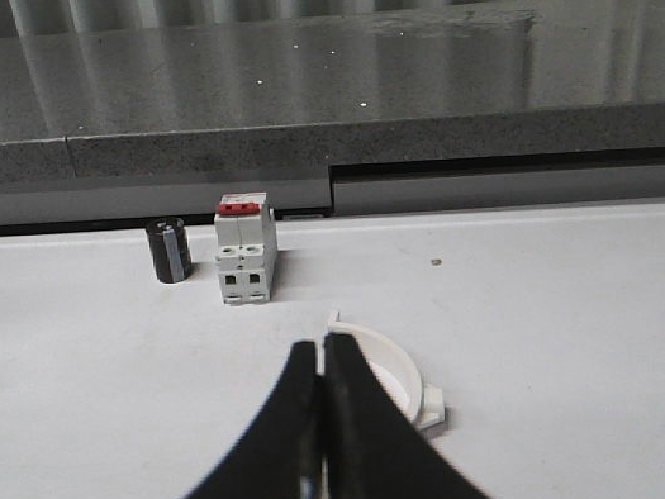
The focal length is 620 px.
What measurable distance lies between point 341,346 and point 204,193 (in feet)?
1.617

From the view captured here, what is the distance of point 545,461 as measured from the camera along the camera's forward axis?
0.327 metres

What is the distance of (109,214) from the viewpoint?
59.8cm

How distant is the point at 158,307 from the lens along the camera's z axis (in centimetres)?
47.4

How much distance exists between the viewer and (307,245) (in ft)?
1.770

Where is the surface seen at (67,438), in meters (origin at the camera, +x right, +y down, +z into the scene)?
(-0.152, 0.108, 0.363)

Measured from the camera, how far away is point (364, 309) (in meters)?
0.453

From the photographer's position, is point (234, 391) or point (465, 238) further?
point (465, 238)

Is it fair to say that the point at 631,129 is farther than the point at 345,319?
Yes

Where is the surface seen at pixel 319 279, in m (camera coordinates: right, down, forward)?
(-0.010, 0.023, 0.492)

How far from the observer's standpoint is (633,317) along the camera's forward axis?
0.425m

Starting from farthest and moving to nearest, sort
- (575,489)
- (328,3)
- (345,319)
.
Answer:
(328,3) → (345,319) → (575,489)

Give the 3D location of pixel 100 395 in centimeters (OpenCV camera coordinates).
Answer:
(-14.4, 9.1, 39.2)

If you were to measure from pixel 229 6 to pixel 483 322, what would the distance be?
0.827 meters

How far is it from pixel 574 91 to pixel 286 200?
0.903 ft

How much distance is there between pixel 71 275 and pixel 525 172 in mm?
404

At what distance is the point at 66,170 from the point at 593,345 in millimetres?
456

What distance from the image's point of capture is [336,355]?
106 mm

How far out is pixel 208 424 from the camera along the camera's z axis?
0.365 metres

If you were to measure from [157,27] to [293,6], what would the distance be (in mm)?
239

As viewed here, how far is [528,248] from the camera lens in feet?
1.674

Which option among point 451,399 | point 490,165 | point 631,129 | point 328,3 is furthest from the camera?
point 328,3

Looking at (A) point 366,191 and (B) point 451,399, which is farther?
(A) point 366,191
